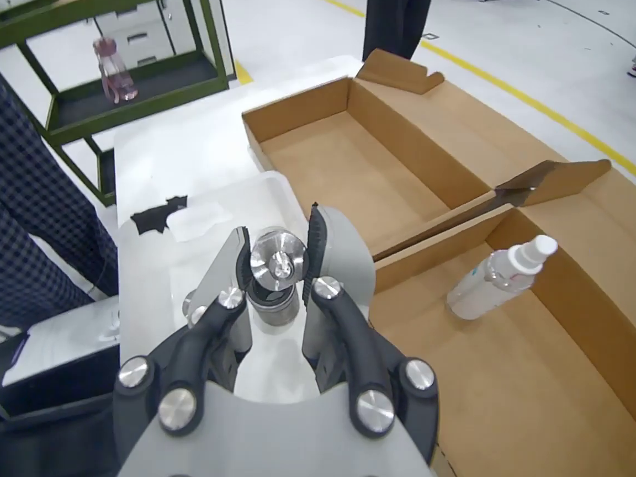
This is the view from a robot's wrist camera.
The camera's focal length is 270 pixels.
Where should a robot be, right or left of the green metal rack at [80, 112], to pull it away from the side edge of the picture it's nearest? Right
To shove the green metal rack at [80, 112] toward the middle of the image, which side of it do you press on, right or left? Left
